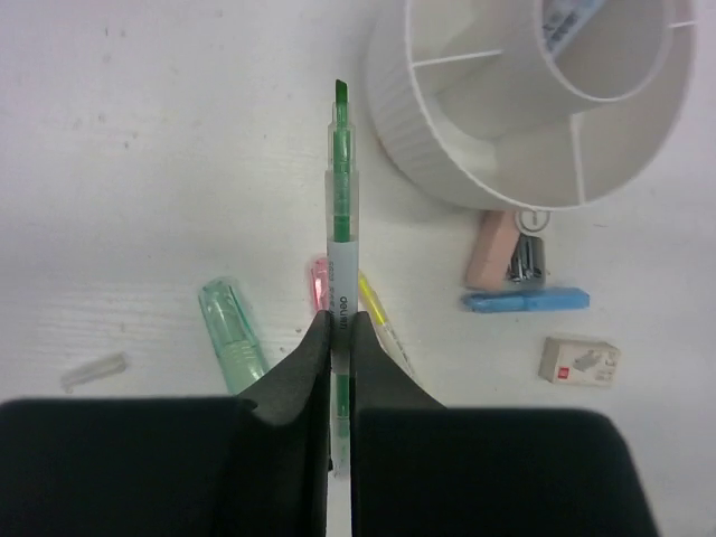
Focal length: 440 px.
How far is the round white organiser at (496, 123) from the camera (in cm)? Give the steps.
Actual span ≈ 15.4 cm
Edge pixels: (369, 105), (680, 105)
Span in the image = 680 − 369 = 311 px
Depth = focal length × actual span ÷ span in the image = 440 × 15.4 ÷ 311 = 21.8 cm
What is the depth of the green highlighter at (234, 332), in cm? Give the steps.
Actual span ≈ 2.4 cm
Edge pixels: (212, 341), (250, 327)
Span in the image = √((250 − 212)² + (341 − 327)²) = 40 px
Depth = focal length × actual span ÷ span in the image = 440 × 2.4 ÷ 40 = 26.4 cm
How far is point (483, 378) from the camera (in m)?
0.311
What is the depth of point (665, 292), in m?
0.341
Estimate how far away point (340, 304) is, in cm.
13.6
